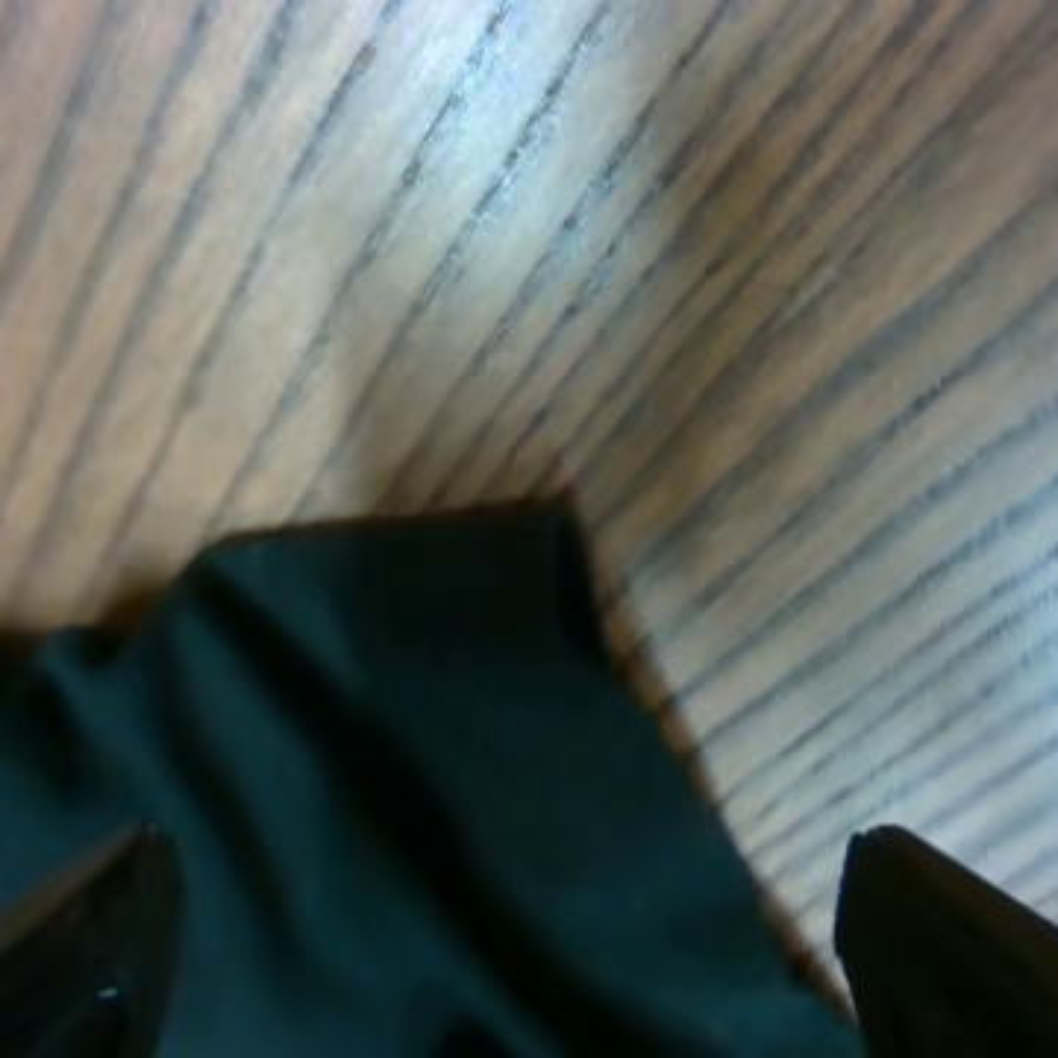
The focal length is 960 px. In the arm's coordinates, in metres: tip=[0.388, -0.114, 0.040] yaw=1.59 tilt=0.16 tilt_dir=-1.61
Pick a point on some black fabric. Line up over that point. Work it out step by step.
Black fabric: pixel (468, 883)
Going straight down, the gripper lands at: (561, 643)
Error right in the picture ≈ -0.013 m
Error up in the picture ≈ -0.043 m
Picture right, in the arm's axes = (cos(yaw), sin(yaw)) = (cos(1.59), sin(1.59)) = (-0.019, 1.000)
Picture up, in the arm's axes = (-sin(yaw), cos(yaw)) = (-1.000, -0.019)
Move = error right * picture right + error up * picture up = -0.013 * (-0.019, 1.000) + (-0.043) * (-1.000, -0.019) = (0.043, -0.012) m
Goal = tip + move = (0.388, -0.114) + (0.043, -0.012) = (0.431, -0.126) m
Distance to move = sqrt(0.043^2 + (-0.012)^2) = 0.045 m
Already lined up (within 0.02 m)? 0.045 >= 0.02, so no
